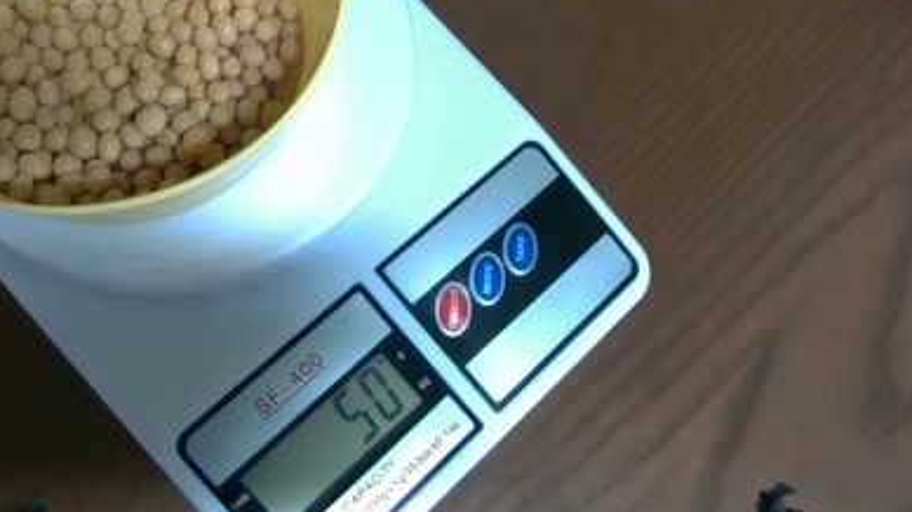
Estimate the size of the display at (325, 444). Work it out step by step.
Physical size ≈ 5.1 cm
Edge pixels: (262, 501), (402, 376)
Size in the image = sqrt((402 - 262)^2 + (501 - 376)^2) = 188 px
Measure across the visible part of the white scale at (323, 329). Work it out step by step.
Physical size ≈ 15.1 cm
Edge pixels: (117, 418), (498, 85)
Size in the image = sqrt((498 - 117)^2 + (418 - 85)^2) = 506 px
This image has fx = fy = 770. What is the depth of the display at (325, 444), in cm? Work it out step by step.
Distance from the camera = focal length * physical size / size in the image = 770 * 5.1 / 188 = 20.9 cm
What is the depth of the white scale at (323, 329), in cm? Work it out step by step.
Distance from the camera = focal length * physical size / size in the image = 770 * 15.1 / 506 = 23.0 cm
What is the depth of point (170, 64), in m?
0.196
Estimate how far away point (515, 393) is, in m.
0.228
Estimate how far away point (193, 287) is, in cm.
20.5
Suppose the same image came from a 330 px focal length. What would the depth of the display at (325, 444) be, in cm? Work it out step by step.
Distance from the camera = focal length * physical size / size in the image = 330 * 5.1 / 188 = 9.0 cm
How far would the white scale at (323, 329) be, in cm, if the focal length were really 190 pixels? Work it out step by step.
Distance from the camera = focal length * physical size / size in the image = 190 * 15.1 / 506 = 5.7 cm
